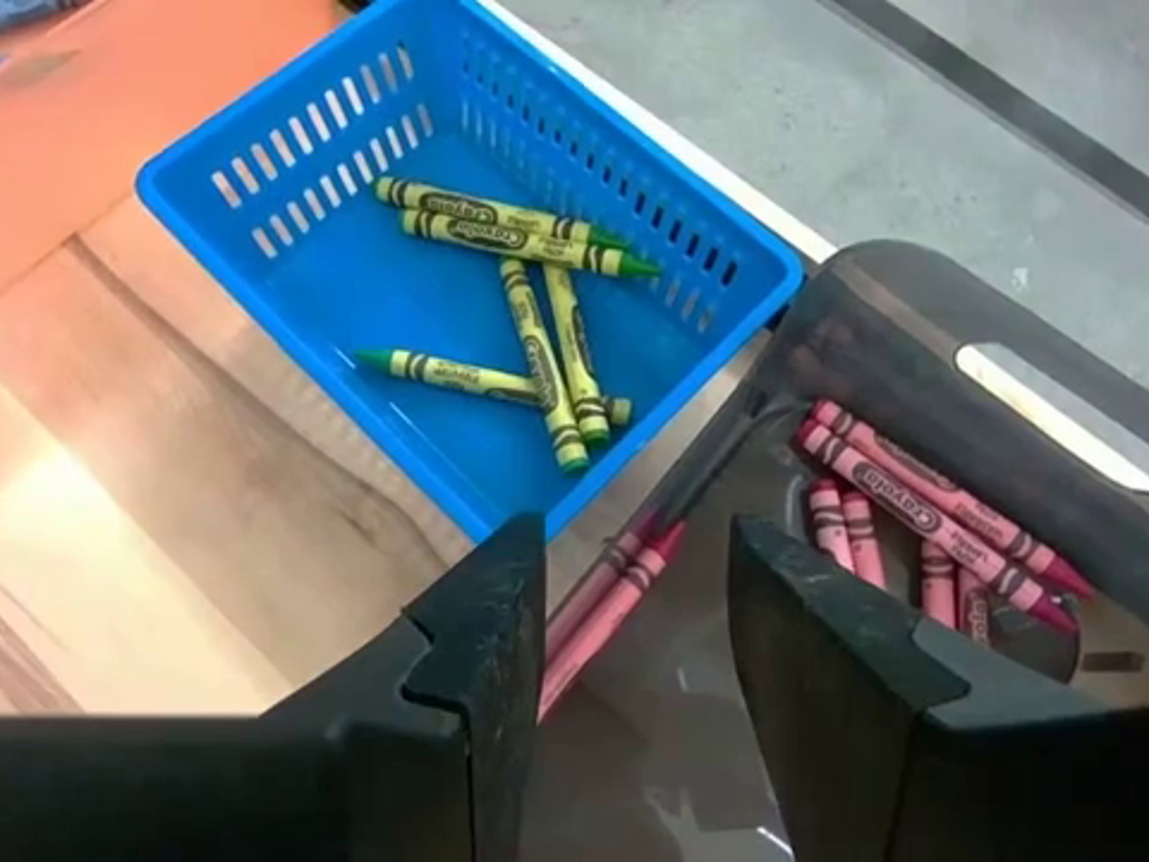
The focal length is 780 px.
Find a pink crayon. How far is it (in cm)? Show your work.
Position in the image: (932, 487)
Edges: (817, 403), (1089, 595)
Size in pixels = sqrt((1089 - 817)^2 + (595 - 403)^2) = 333 px
True size: about 9.3 cm
Depth = focal length * true size / size in pixels = 780 * 9.3 / 333 = 21.8 cm
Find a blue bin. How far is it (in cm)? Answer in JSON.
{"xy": [427, 99], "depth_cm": 26.6}
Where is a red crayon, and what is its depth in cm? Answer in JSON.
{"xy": [937, 571], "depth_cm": 22.9}
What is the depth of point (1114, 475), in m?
0.194
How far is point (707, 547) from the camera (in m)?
0.238
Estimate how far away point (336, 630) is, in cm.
22.8
